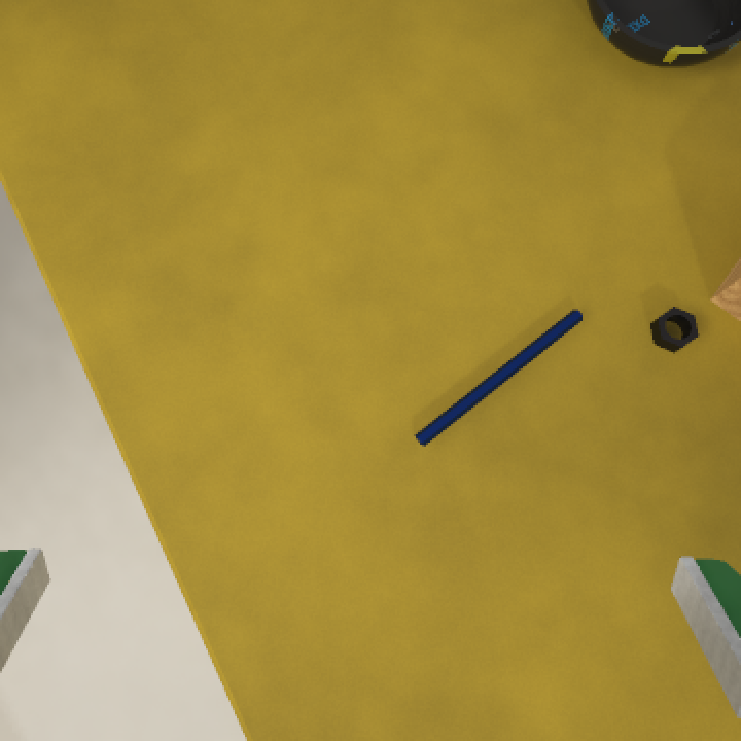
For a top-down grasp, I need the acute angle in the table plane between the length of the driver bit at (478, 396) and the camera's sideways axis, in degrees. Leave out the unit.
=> 39
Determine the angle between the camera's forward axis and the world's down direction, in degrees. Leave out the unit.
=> 15
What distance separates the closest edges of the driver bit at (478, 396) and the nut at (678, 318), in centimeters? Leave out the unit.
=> 2.4
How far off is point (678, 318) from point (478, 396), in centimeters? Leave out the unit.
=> 7.6
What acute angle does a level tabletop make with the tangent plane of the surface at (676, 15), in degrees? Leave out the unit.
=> 0
